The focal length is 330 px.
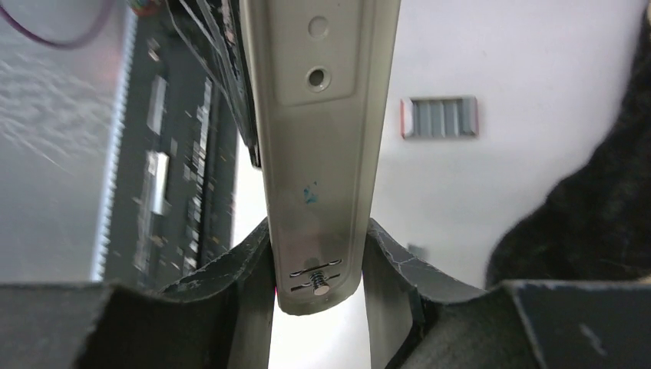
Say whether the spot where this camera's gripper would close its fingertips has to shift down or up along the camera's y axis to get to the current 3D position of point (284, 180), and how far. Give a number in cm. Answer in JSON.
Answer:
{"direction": "up", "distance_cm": 1.8}

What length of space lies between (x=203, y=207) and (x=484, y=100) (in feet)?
1.044

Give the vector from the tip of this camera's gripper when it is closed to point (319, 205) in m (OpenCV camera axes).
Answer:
(0.000, -0.011, -0.048)

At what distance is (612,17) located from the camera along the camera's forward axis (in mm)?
323

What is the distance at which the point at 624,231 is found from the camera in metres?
0.207

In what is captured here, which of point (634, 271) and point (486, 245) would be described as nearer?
point (634, 271)

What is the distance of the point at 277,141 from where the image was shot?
0.270 feet

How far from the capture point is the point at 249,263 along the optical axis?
0.299 ft

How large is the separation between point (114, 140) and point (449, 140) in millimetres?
391

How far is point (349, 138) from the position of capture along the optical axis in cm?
8.7

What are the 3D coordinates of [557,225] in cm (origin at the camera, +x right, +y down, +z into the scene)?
(17.9, 3.1, 25.2)

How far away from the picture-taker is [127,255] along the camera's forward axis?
0.373 m

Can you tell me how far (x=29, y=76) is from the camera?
1.480 feet

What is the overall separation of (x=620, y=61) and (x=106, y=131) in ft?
1.852

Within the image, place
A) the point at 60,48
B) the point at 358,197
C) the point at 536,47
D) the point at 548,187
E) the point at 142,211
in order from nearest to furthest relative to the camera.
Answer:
the point at 358,197 → the point at 548,187 → the point at 536,47 → the point at 142,211 → the point at 60,48

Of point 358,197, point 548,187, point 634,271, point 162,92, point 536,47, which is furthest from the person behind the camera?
point 162,92

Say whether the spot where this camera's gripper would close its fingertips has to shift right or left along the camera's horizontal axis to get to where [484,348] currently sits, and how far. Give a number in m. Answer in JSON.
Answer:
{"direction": "right", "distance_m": 0.022}

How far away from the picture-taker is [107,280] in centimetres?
37.1

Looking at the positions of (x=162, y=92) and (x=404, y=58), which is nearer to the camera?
(x=404, y=58)

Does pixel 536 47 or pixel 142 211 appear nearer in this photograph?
pixel 536 47

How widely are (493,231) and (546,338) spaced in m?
0.312

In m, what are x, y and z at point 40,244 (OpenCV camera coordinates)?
(-0.343, 0.072, 0.398)

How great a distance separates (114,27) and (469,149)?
472 mm

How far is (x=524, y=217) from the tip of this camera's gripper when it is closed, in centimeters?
21.5

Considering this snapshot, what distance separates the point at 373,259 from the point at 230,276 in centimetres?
4.7

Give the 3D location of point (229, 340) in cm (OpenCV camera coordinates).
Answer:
(-1.9, 3.1, 6.6)

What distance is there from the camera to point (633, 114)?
0.265 meters
